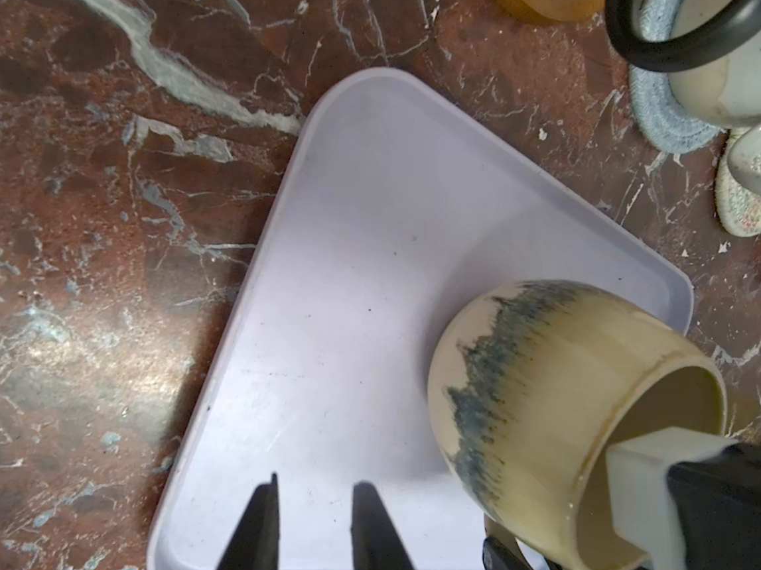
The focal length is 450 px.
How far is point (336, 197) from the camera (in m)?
0.181
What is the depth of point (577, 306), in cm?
17.2
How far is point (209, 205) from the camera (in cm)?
16.3
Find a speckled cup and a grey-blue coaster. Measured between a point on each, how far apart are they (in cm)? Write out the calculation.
Speckled cup: at (558, 373), depth ≈ 16.0 cm
Grey-blue coaster: at (669, 127), depth ≈ 25.9 cm
Gap across the image ≈ 16.0 cm
Depth gap = 25.9 - 16.0 = 9.9 cm
Distance = √(gap across the image² + depth gap²) = √(16.0² + 9.9²) = 18.8 cm
